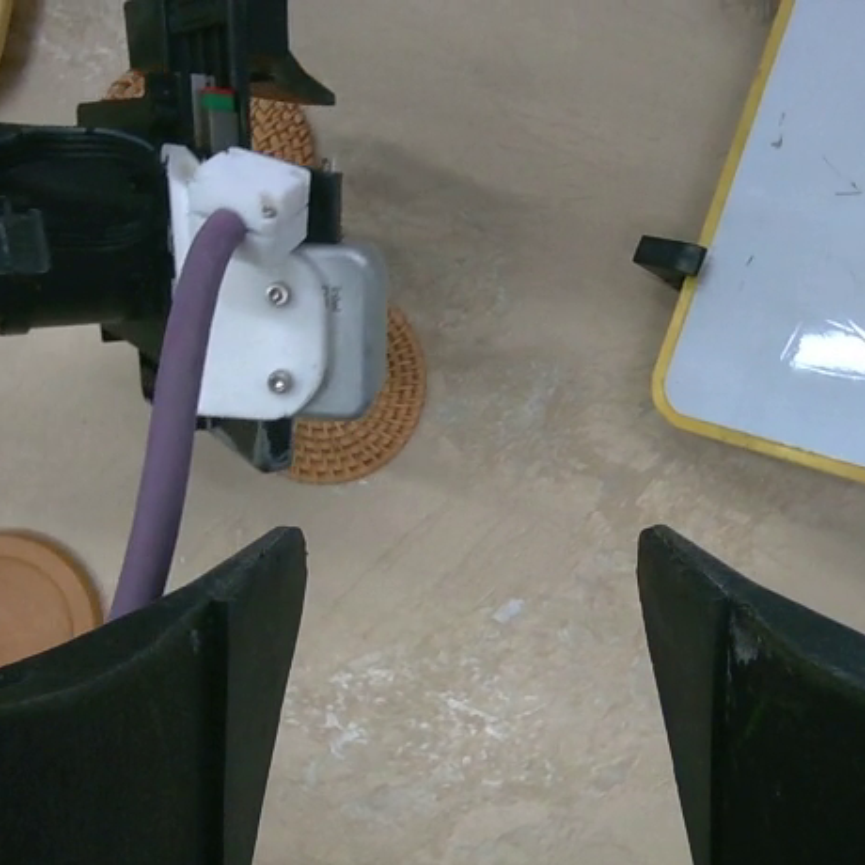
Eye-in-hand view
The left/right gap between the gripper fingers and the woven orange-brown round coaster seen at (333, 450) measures 7 cm left.
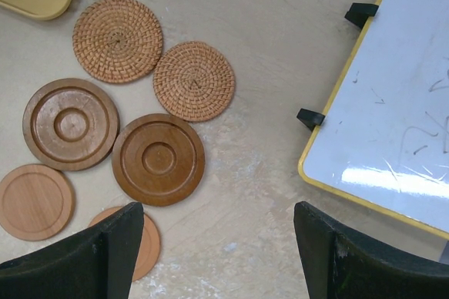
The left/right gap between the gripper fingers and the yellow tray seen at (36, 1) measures 22 cm left.
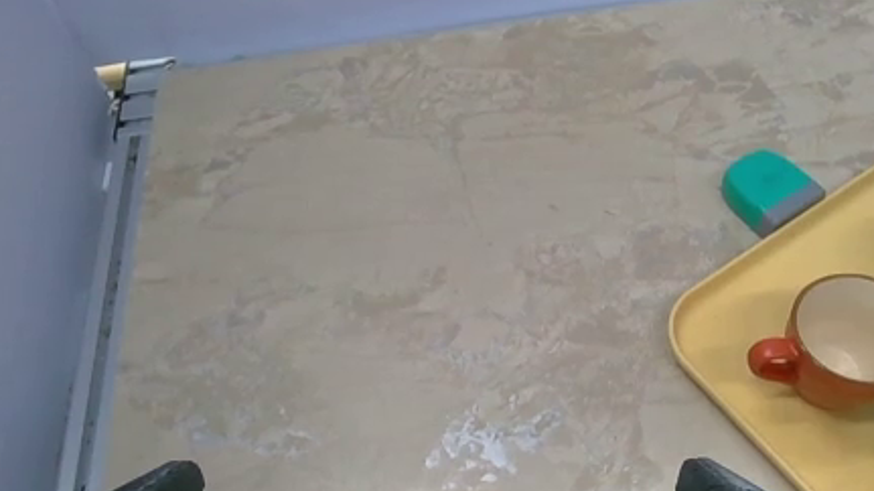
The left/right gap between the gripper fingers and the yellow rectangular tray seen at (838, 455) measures 20 cm right.
